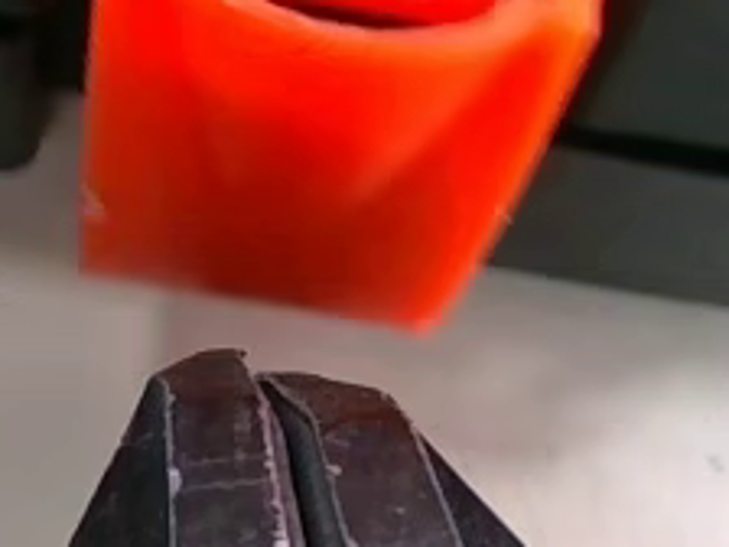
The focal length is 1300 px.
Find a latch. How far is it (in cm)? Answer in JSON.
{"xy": [327, 112], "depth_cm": 7.8}
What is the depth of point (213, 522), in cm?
7.3
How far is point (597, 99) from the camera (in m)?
0.089
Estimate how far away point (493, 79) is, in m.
0.075
